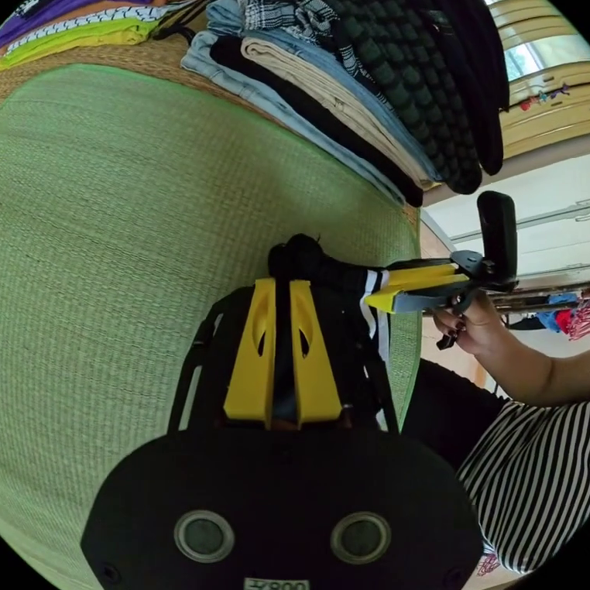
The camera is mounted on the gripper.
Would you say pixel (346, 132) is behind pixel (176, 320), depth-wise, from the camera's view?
Yep.
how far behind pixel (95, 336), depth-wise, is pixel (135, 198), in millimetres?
21 mm.
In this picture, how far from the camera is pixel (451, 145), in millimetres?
187 mm.
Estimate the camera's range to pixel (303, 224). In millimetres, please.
222 mm.
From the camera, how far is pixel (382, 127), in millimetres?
207 mm.
